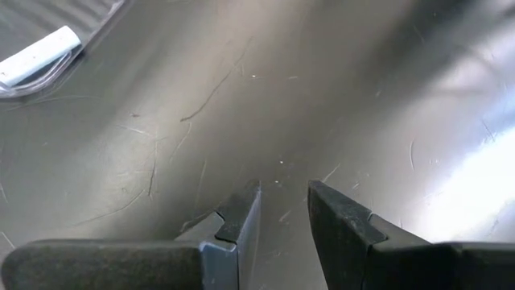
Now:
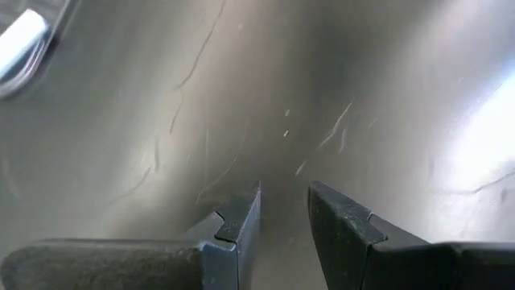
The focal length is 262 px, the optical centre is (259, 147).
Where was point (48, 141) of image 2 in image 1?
[51, 146]
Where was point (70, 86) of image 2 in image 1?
[85, 98]
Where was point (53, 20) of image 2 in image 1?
[85, 35]
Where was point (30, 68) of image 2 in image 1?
[52, 74]
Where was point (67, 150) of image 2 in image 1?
[67, 158]
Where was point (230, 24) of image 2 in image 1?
[245, 70]
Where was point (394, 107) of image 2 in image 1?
[377, 172]
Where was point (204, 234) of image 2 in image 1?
on the gripper
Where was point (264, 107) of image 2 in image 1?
[261, 151]
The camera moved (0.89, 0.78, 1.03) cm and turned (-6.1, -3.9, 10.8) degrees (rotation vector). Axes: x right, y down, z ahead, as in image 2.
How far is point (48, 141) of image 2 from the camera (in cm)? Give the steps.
Same point in image 1: (51, 146)
Lens distortion: small
With the camera's turn undone = (51, 146) rotated by (6.1, 3.9, -10.8) degrees = (80, 154)
Disparity in x = 80 - 48 = 32 px
Pixels from centre = 80 - 259 = -179 px
Depth = (focal length · move right - pixels from centre · move ahead) / disparity = (262 · 0.89 - (-179) · 1.03) / 32 = (233.18 - (-184.37)) / 32 = 417.55 / 32 = 13.0 cm
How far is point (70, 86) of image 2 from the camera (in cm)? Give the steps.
Same point in image 1: (85, 98)
Lens distortion: small
With the camera's turn undone = (85, 98) rotated by (6.1, 3.9, -10.8) degrees = (98, 103)
Disparity in x = 98 - 70 = 28 px
Pixels from centre = 98 - 259 = -161 px
Depth = (focal length · move right - pixels from centre · move ahead) / disparity = (262 · 0.89 - (-161) · 1.03) / 28 = (233.18 - (-165.83)) / 28 = 399.01 / 28 = 14.3 cm
